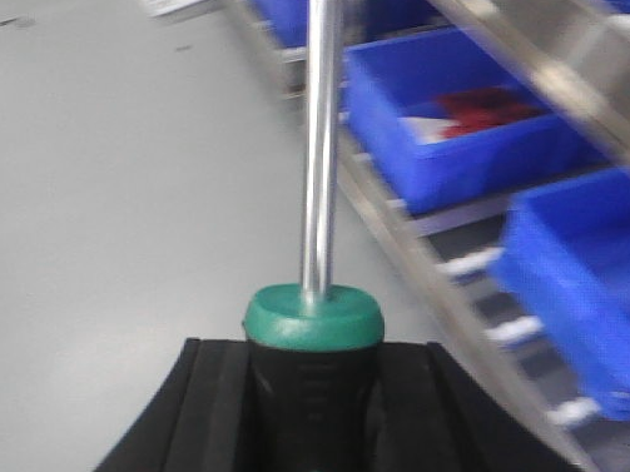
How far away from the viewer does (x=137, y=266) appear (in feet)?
4.933

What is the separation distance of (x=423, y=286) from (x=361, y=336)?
3.189 feet

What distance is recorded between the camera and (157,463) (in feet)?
0.290

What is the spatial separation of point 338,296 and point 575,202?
97.0cm

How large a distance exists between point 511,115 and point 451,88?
14.2 centimetres

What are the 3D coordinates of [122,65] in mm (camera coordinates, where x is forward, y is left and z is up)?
(2047, 639, 566)

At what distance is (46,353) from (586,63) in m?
1.227

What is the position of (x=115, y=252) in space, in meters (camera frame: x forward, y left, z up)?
(1.532, 0.492, -0.040)

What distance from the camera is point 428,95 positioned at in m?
1.330

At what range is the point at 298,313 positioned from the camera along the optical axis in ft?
0.371

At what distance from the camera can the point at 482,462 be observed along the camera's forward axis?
3.32 inches

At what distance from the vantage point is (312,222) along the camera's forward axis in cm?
11.2

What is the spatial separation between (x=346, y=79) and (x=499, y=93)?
14.87 inches

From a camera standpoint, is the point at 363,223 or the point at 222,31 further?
the point at 222,31

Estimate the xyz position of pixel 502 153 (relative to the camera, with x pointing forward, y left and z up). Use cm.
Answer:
(107.4, -32.7, 14.4)

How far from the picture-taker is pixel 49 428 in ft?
4.108

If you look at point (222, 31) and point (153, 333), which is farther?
point (222, 31)

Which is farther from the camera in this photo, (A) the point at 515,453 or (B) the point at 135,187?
(B) the point at 135,187

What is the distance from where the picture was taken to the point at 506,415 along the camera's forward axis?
0.333 feet

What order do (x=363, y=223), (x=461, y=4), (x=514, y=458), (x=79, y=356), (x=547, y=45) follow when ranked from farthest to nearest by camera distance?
(x=363, y=223), (x=79, y=356), (x=461, y=4), (x=547, y=45), (x=514, y=458)

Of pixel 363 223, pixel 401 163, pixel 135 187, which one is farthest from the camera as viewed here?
pixel 135 187

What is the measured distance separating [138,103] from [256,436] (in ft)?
6.350

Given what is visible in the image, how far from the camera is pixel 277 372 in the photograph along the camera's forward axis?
11.2 centimetres
